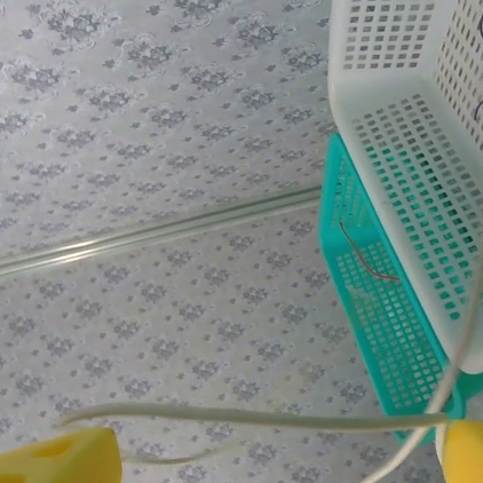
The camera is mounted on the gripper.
How should I move, left or right, to get my gripper in line with the white basket at (424, 139)?
Answer:
right
What is the forward (approach-axis) distance from the jaw tips to the white basket at (424, 139)?
Answer:
approximately 405 mm
how much up/down does the arm need to go, in the gripper frame, to face the white basket at (424, 139) straight on
Answer:
3 mm up
